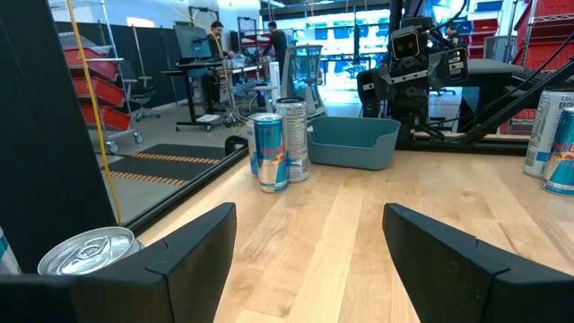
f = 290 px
### Which of the blue-marked silver soda can at (104, 245) or the blue can at (267, 121) could the wrist camera touch with a shorter straight move?
The blue-marked silver soda can

### With image rows numbered from the top starting at zero, is the row number of the blue-marked silver soda can at (104, 245) larger than that of the blue can at (267, 121)?
Yes

### Suppose the lens is sharp at the distance of the blue can at (267, 121). Is the blue-marked silver soda can at (104, 245) blurry from being in front of the focus or behind the focus?
In front of the focus

### If you slide a sheet of paper down over the printed photo from its top edge, which of the blue-marked silver soda can at (104, 245) or the blue can at (267, 121) gets hidden first?
The blue can

### Suppose the blue can at (267, 121) stays put and the blue-marked silver soda can at (104, 245) is blown away from it. Would the blue-marked silver soda can at (104, 245) drift to the right in the photo?
No

